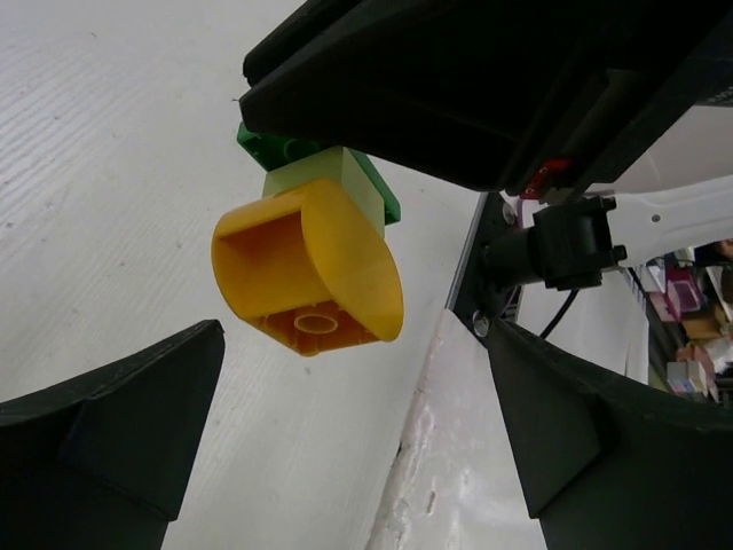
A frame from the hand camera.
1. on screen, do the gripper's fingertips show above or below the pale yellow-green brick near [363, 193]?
Below.
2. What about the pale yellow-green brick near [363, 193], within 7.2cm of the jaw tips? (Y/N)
Y.
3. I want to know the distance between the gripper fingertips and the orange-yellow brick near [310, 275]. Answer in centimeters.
4.0cm.
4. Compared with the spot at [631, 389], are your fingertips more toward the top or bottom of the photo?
Top.
